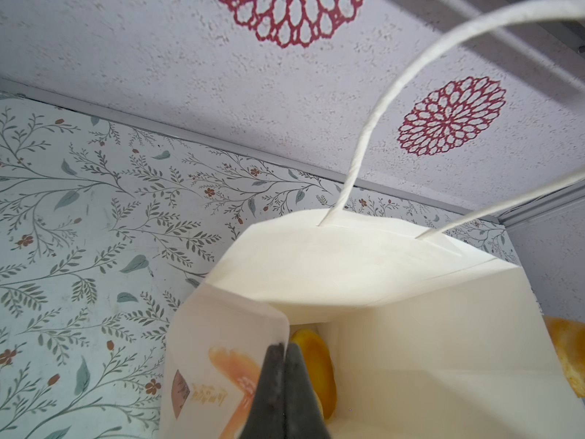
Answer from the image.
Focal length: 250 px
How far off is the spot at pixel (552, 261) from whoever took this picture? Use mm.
677 mm, roughly.

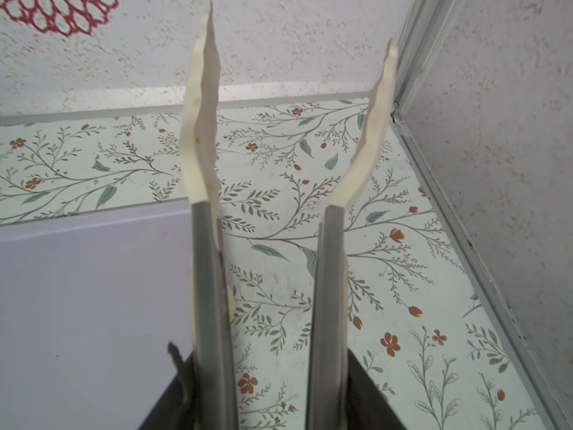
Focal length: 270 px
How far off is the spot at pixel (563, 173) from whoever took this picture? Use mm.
261 mm, roughly.

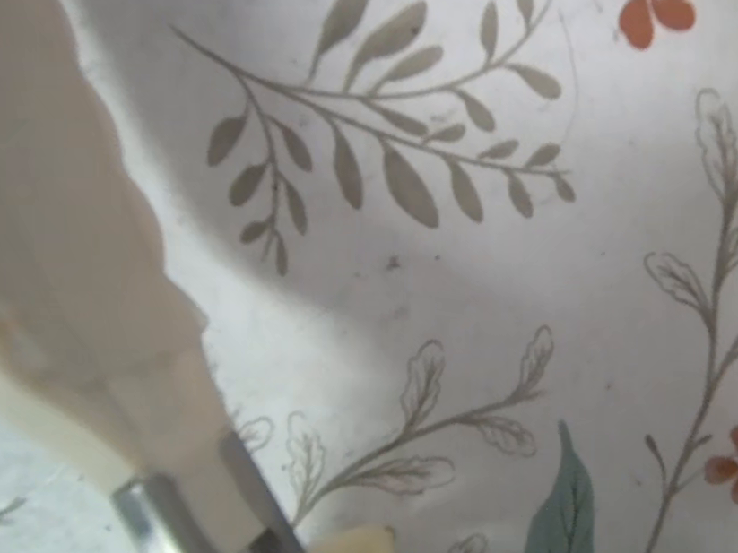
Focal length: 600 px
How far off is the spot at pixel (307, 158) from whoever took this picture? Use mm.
107 mm, roughly.

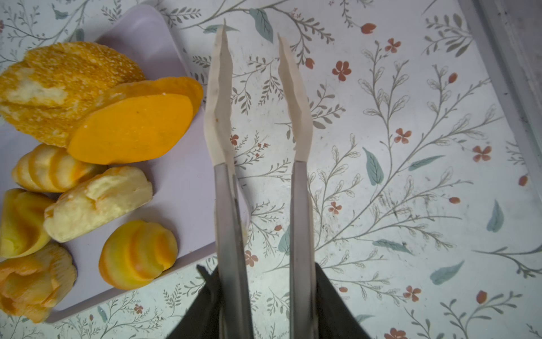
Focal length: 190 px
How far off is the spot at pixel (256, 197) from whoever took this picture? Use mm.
209 mm, roughly.

